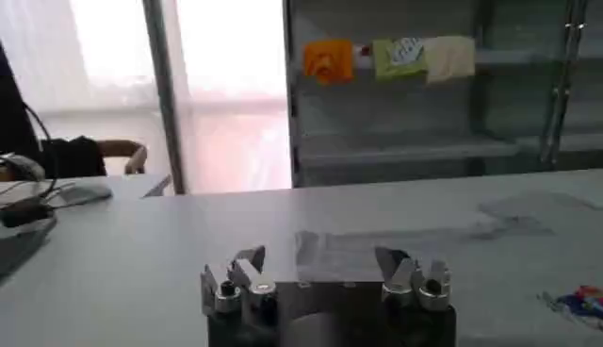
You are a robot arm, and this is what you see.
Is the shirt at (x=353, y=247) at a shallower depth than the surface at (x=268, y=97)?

yes

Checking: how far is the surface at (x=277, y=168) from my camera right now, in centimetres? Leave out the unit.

179.3

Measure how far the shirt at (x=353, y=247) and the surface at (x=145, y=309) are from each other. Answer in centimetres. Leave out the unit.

27.3

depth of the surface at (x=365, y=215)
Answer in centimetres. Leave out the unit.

55.0

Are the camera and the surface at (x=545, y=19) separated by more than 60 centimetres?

yes

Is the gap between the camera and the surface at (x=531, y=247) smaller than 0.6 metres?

yes

